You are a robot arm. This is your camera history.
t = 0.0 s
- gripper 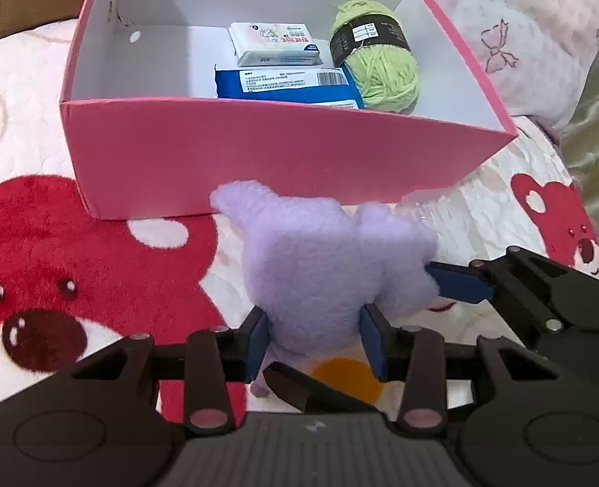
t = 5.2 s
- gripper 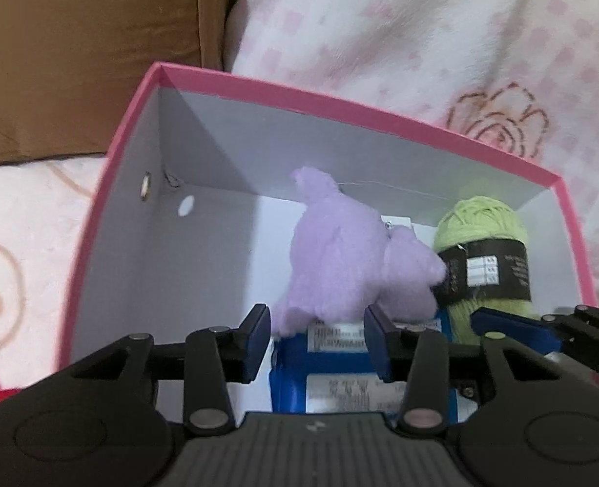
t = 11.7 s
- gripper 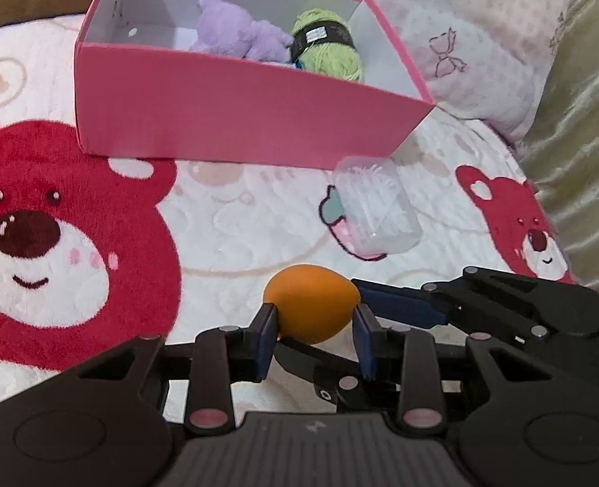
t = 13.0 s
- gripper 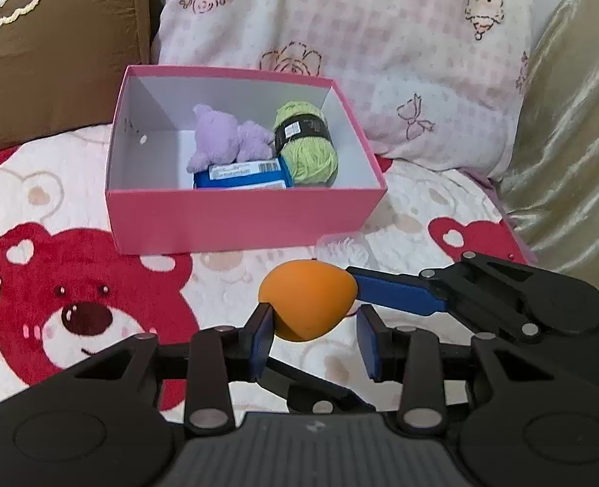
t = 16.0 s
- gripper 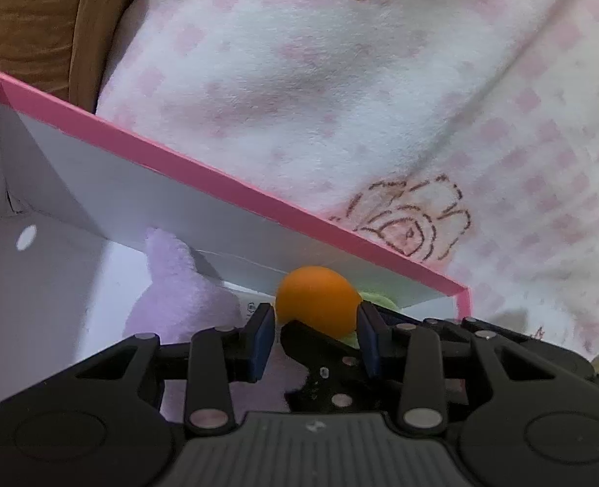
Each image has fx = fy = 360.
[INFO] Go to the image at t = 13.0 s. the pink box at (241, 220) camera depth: 0.357 m
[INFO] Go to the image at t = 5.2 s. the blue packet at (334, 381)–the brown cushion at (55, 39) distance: 0.262 m
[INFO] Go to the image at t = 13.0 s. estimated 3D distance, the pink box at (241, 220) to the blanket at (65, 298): 0.201 m
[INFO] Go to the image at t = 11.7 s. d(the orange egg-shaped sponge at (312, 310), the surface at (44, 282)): 0.178 m
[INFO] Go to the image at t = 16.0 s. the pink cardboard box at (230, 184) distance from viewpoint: 0.138 m
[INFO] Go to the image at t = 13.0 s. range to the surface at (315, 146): 0.438 m
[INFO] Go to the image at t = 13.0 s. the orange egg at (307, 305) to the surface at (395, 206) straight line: 0.395 m
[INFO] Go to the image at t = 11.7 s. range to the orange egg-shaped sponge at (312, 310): 0.154 m
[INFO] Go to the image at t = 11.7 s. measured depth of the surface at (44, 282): 0.196 m
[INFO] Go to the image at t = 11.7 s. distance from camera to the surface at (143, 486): 0.044 m
